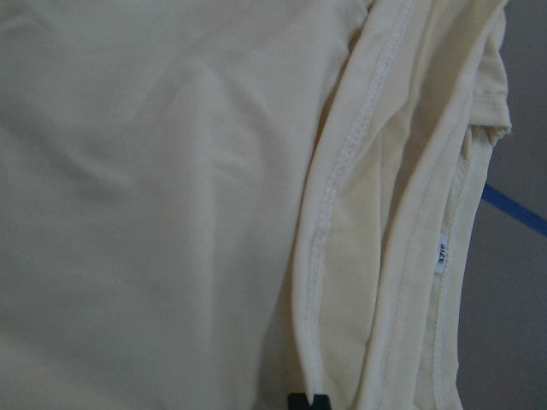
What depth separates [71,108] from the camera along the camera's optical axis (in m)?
0.122

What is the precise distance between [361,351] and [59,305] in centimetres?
12.1

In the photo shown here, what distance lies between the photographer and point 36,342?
11.8cm

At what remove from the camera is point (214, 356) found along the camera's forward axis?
0.467 feet

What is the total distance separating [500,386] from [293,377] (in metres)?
0.144

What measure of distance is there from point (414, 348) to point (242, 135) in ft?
0.422

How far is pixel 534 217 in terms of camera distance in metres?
0.253

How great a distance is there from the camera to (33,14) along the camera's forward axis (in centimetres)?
12.0

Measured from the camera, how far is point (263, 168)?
0.501ft

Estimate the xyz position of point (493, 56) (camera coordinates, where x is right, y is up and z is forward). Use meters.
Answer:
(0.122, 0.082, 0.220)

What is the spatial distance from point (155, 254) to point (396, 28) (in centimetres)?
16.2

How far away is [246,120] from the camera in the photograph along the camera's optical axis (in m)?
0.151

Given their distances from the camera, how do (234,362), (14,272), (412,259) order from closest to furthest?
(14,272) < (234,362) < (412,259)

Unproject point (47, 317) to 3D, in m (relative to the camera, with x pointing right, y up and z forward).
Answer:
(-0.068, -0.034, 0.119)

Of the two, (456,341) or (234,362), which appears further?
(456,341)

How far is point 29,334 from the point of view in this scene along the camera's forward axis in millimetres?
117

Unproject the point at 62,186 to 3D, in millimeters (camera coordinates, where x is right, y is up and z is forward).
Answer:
(-65, 5, 122)

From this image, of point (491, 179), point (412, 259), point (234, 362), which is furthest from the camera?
point (491, 179)

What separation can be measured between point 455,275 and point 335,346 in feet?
0.282

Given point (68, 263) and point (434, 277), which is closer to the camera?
point (68, 263)

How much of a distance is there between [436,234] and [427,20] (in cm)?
11.7

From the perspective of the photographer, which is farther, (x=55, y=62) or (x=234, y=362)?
(x=234, y=362)

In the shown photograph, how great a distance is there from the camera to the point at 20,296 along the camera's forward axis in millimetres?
117
